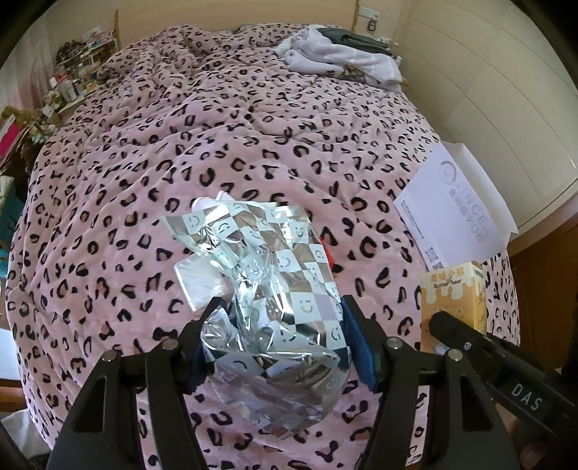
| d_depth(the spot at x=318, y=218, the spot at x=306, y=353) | 304 mm |
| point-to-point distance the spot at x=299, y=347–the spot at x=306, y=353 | 3 mm |
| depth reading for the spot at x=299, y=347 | 78 mm |
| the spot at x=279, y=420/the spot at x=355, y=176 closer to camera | the spot at x=279, y=420 |
